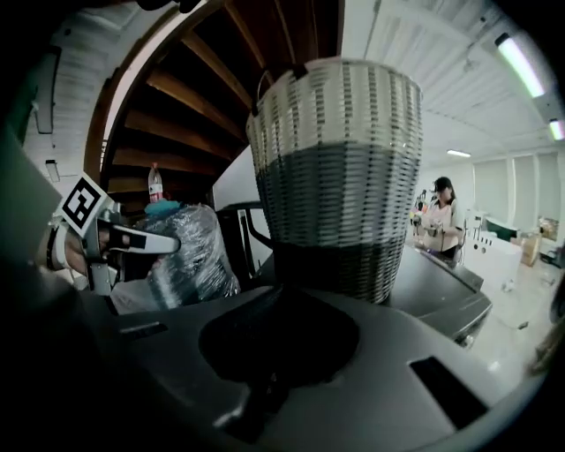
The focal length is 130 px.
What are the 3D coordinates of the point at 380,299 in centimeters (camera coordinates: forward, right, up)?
(22.0, 20.0, -16.4)

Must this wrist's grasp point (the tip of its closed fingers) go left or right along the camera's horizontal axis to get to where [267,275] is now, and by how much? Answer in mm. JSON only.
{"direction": "left", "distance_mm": 46}

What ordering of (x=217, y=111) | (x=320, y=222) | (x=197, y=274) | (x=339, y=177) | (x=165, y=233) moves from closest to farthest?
1. (x=339, y=177)
2. (x=320, y=222)
3. (x=165, y=233)
4. (x=197, y=274)
5. (x=217, y=111)

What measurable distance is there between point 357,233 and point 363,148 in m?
0.127

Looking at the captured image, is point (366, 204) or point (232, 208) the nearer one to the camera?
point (366, 204)

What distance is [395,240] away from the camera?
0.201 m

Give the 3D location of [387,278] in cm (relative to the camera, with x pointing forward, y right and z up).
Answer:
(22.0, 21.2, -11.7)

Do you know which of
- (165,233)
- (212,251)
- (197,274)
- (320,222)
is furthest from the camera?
(212,251)

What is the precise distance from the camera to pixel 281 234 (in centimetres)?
26.9

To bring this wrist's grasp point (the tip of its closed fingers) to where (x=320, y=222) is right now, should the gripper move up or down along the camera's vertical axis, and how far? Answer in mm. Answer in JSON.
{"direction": "up", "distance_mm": 52}

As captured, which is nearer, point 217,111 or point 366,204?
point 366,204

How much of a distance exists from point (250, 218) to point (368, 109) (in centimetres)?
104.2

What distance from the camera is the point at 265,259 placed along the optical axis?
1.129m

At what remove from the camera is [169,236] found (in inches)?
15.09

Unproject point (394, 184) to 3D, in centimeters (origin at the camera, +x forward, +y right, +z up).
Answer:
(16.9, 17.0, 5.7)

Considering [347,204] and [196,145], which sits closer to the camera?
[347,204]

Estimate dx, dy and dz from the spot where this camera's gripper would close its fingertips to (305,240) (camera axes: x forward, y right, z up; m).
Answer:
(0.124, 0.044, 0.019)

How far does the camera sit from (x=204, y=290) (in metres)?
0.485

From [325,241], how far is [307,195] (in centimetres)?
8.1

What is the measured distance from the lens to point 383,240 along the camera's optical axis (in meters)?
0.196

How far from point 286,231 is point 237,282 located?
72.8cm

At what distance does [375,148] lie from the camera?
15.2 centimetres

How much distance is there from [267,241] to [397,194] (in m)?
0.989

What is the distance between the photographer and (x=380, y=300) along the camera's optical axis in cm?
22.0

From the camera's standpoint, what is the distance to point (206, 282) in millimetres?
504

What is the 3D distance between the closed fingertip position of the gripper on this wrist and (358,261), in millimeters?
169

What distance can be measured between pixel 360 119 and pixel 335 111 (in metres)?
0.037
